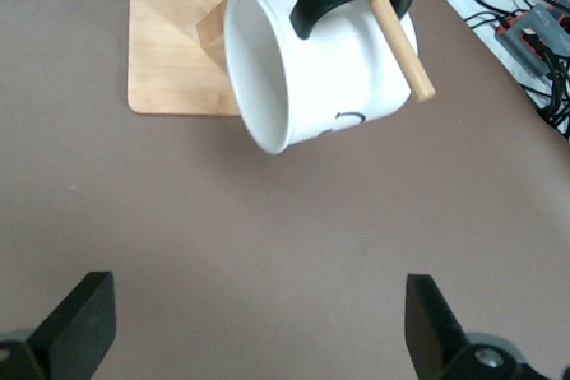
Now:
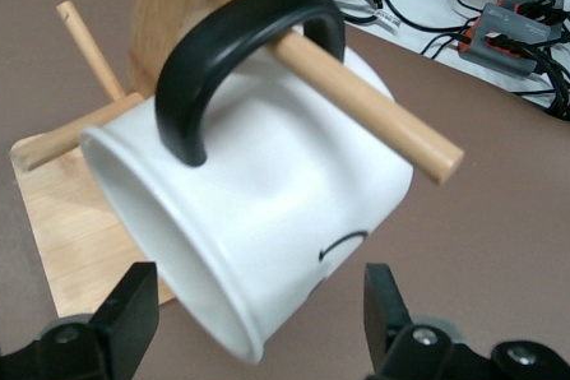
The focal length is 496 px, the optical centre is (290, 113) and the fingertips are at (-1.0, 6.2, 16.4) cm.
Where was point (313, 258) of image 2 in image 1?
[333, 114]
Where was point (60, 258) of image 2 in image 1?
[141, 51]
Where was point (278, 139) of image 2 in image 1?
[349, 45]
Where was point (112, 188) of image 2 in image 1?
[232, 27]
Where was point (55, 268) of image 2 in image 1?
[135, 57]
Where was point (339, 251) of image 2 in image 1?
[346, 119]
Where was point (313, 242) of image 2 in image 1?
[338, 106]
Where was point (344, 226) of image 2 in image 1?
[357, 107]
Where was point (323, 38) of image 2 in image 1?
[397, 5]
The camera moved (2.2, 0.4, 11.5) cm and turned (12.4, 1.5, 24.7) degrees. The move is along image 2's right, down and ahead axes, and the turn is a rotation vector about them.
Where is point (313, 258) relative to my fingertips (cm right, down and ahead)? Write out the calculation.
Match in image 1: (333, 114)
Lens distortion: small
Corrected for the turn = (333, 114) rotated by (-12.4, -1.5, -24.7) degrees = (341, 204)
Parallax in y = 204 - 258 = -54 px
Pixels from centre = 204 - 113 = 91 px
Depth = (focal length * move down - pixels from centre * move ahead) / parallax = (496 * 0.4 - 91 * 11.5) / (-54) = (198.4 - 1046.5) / (-54) = -848.1 / (-54) = 15.7 cm
Right of the camera = (x - centre x) * depth / focal length = (313 - 290) * 15.7 / 496 = 0.7 cm
Down from the camera = (y - centre y) * depth / focal length = (258 - 113) * 15.7 / 496 = 4.6 cm
From the fingertips = (right, down, depth) - fingertips = (0.7, 4.6, 15.7) - (-1.0, 6.2, 16.4) = (1.7, -1.6, -0.7) cm
Would closing now pinch that exact spot? maybe
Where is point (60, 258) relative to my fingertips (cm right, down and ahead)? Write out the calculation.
Match in image 1: (141, 51)
Lens distortion: small
Corrected for the turn = (141, 51) rotated by (-12.4, -1.5, -24.7) degrees = (136, 228)
Parallax in x = 136 - 60 = 76 px
Pixels from centre = 136 - 290 = -154 px
Depth = (focal length * move right - pixels from centre * move ahead) / parallax = (496 * 2.2 - (-154) * 11.5) / 76 = (1091.2 - (-1771)) / 76 = 2862.2 / 76 = 37.7 cm
Right of the camera ~ -17.6 cm
Down from the camera ~ 11.1 cm
From the fingertips = (right, down, depth) - fingertips = (-17.6, 11.1, 37.7) - (-1.0, 6.2, 16.4) = (-16.6, 4.9, 21.3) cm
Would closing now pinch that exact spot? no
